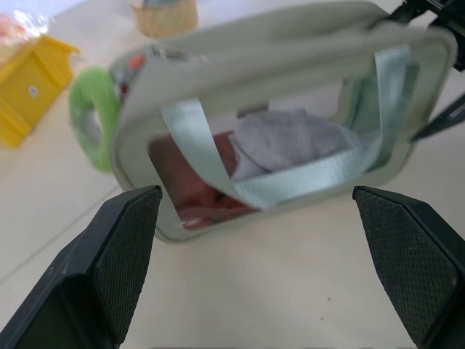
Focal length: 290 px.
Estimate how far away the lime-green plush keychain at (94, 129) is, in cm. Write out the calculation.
True span ≈ 6.8 cm
Opposite edges: (94, 67), (94, 167)
Span in the image = 167 − 67 = 100 px
Distance from the camera = focal length × true span ÷ span in the image = 290 × 6.8 ÷ 100 = 19.7 cm
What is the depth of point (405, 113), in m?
0.21
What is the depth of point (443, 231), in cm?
6.6
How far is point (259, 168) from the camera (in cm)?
23.5
